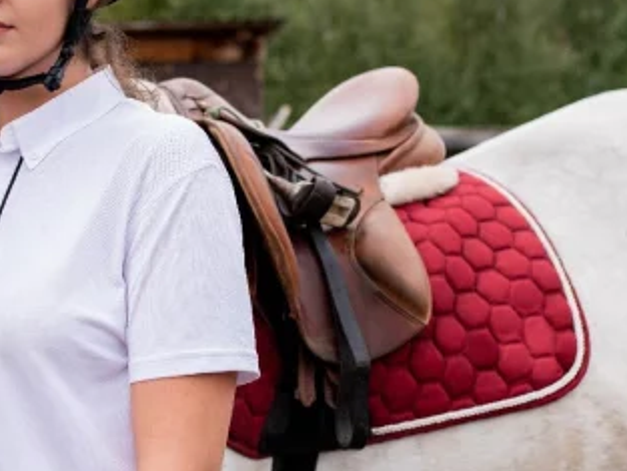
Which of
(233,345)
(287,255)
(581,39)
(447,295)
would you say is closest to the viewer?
(233,345)

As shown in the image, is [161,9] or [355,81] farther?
[161,9]

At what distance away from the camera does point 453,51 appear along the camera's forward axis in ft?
61.5

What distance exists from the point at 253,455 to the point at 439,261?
0.55 m

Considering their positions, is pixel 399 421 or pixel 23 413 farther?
pixel 399 421

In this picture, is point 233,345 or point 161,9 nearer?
point 233,345

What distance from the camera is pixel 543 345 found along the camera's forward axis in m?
2.40

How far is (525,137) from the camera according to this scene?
2.87 m

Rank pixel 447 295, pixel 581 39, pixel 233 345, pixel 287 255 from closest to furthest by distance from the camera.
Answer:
1. pixel 233 345
2. pixel 287 255
3. pixel 447 295
4. pixel 581 39

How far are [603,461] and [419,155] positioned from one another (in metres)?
0.65

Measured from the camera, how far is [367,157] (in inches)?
97.2

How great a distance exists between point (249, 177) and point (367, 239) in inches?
13.2

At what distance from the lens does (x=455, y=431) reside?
2.27 m

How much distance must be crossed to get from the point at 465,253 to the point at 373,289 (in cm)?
28

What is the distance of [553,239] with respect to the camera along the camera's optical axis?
2606 mm

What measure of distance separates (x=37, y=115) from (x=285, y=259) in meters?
0.69

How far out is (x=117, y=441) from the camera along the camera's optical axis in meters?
1.27

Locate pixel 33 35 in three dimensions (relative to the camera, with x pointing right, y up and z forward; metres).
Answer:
(-0.26, 0.19, 1.32)

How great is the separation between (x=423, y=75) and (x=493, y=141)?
51.6 feet

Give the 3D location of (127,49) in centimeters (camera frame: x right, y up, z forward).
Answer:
(-20, 20, 155)

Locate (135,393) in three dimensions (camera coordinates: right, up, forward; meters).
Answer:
(-0.15, -0.14, 1.22)

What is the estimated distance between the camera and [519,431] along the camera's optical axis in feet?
7.69

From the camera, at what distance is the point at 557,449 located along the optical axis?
7.82 ft
